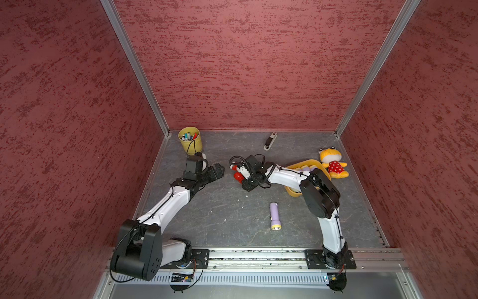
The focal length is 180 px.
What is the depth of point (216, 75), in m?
0.947
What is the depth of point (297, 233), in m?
0.829
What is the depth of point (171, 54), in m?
0.872
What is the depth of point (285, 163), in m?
1.055
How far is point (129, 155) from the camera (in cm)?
87.1
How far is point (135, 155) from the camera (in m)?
0.909
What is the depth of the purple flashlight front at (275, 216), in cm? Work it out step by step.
True size ≈ 12.6 cm
Edge pixels: (274, 202), (276, 230)
Size in the image = √((276 − 274)² + (230 − 202)²) = 28 px
Depth = focal length × true size / size in the image = 180 × 12.6 / 28 = 81.0 cm
